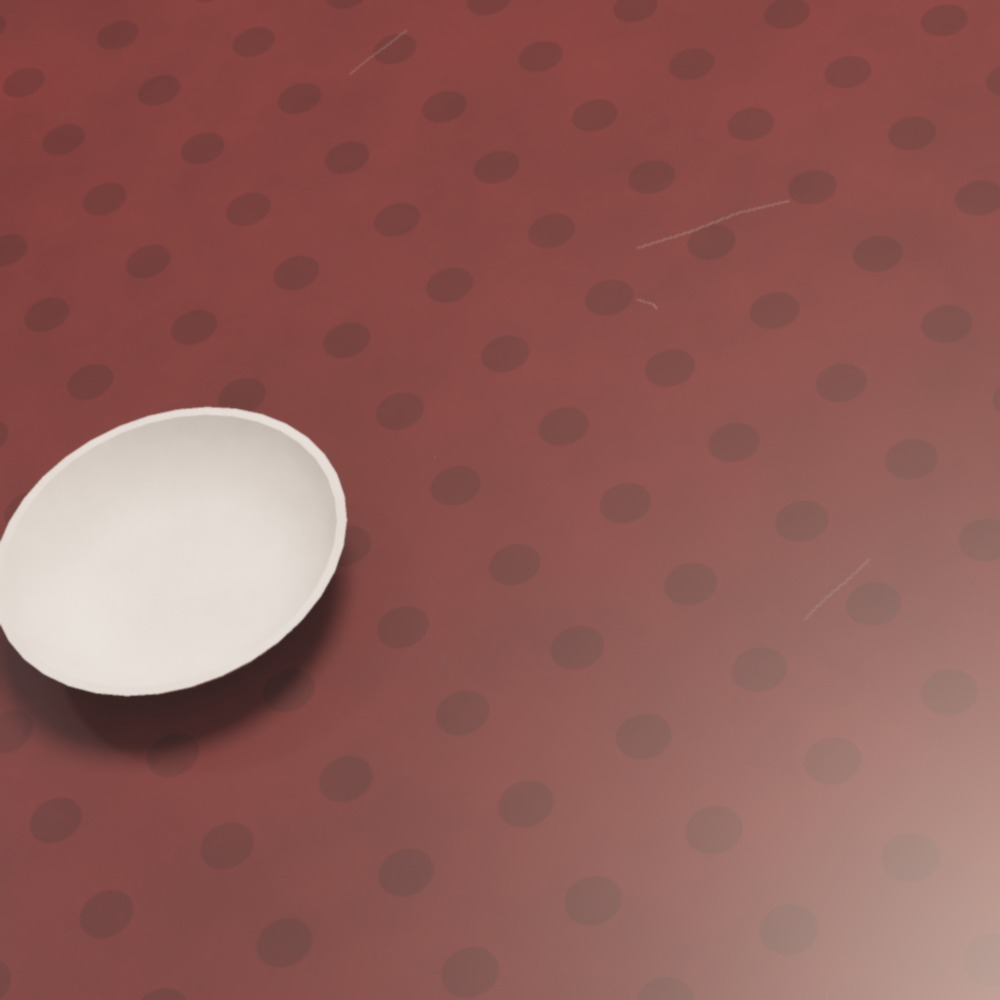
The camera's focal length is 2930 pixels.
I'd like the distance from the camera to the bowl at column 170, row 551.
approx. 937 mm
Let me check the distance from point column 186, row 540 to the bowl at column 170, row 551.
approx. 6 mm
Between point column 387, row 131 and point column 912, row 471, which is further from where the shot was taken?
point column 387, row 131
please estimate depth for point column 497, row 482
approx. 934 mm
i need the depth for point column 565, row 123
approx. 1035 mm
